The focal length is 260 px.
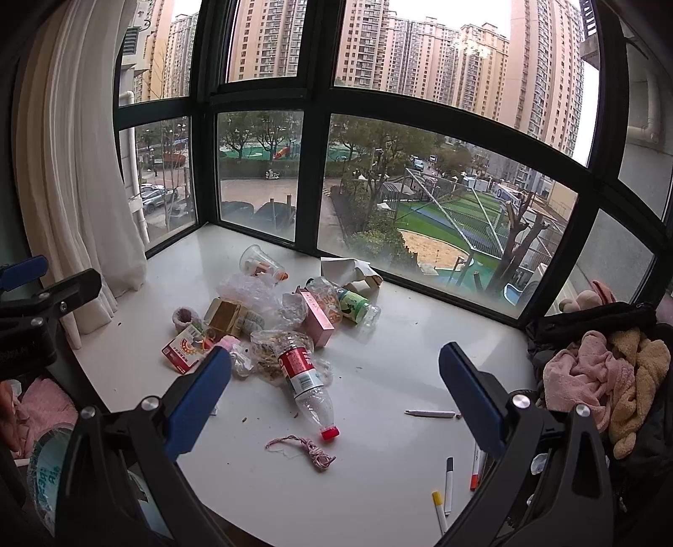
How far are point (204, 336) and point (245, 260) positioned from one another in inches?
11.09

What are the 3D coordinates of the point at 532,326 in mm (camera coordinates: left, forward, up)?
(-659, 655, -160)

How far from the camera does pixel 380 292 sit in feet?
2.618

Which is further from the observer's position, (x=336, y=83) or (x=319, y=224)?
(x=319, y=224)

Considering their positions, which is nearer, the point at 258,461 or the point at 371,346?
the point at 258,461

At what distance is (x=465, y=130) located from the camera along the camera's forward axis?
510mm

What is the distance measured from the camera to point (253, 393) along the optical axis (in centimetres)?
48.1

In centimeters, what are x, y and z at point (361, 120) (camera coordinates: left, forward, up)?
(-7.8, 62.8, 44.5)

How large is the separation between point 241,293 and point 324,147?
0.488 metres

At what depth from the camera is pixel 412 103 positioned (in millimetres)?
527

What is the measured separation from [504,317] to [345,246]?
613 mm

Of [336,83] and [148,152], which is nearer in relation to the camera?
[336,83]

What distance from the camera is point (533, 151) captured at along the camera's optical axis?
1.474 feet

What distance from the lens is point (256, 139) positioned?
2.566ft

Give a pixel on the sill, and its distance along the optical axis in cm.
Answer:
[378,479], 35.7 cm

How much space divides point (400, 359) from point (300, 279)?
15.59 inches

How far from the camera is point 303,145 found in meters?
0.716

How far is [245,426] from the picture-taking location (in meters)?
0.417
